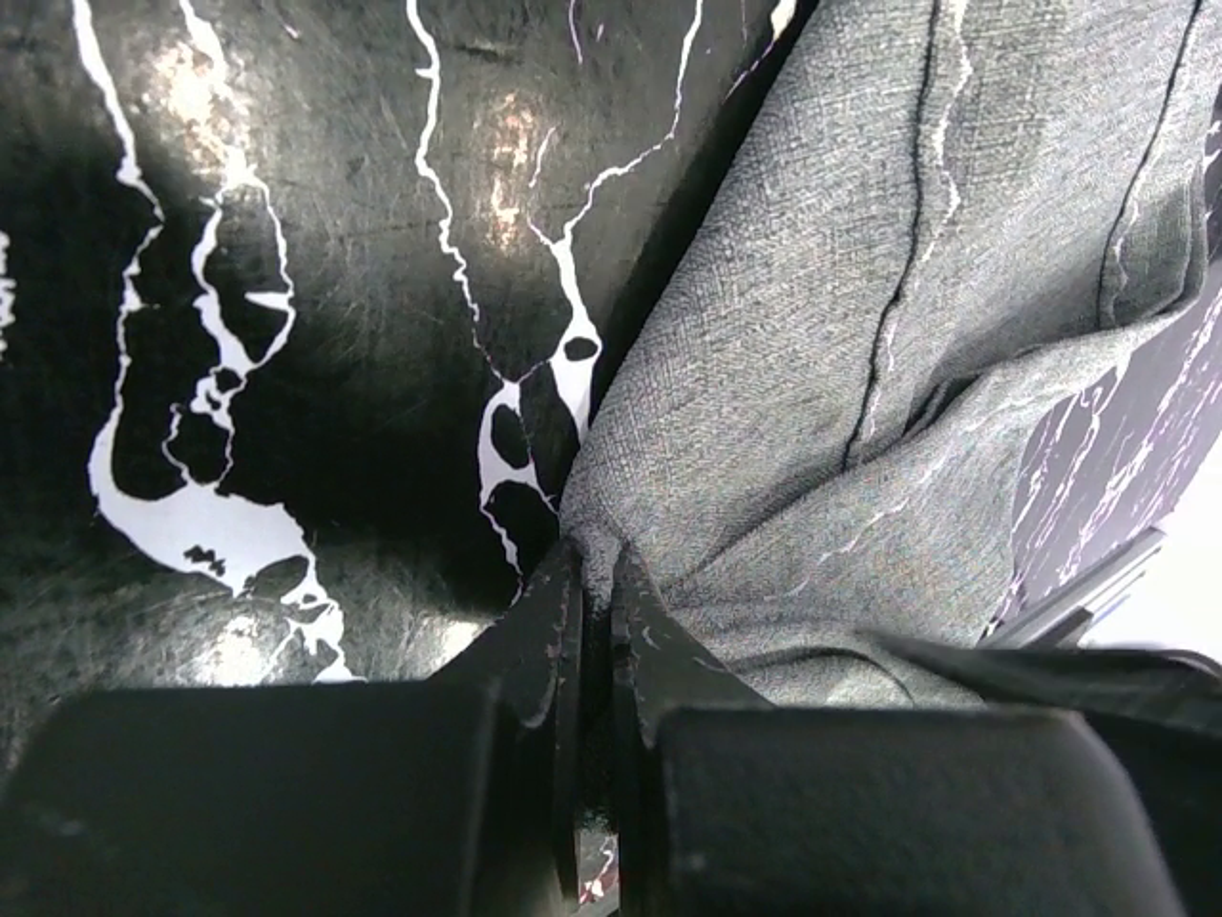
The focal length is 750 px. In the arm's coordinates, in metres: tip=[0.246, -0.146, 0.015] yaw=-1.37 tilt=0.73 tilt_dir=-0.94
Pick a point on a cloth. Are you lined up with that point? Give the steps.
Cloth: pixel (951, 228)
Spot straight below the gripper: (604, 562)
Error right in the image ≈ 0.101 m
Error up in the image ≈ 0.050 m
Image right, in the arm's axes = (cos(yaw), sin(yaw)) = (cos(-1.37), sin(-1.37)) = (0.199, -0.980)
Image up, in the arm's axes = (-sin(yaw), cos(yaw)) = (0.980, 0.199)
Move = error right × image right + error up × image up = 0.101 × (0.199, -0.980) + 0.050 × (0.980, 0.199) = (0.069, -0.089) m
Goal = tip + move = (0.246, -0.146) + (0.069, -0.089) = (0.315, -0.235) m
Length of the move = √(0.069² + (-0.089)²) = 0.113 m
Lined up (within 0.02 m)? 0.113 ≥ 0.02, so no
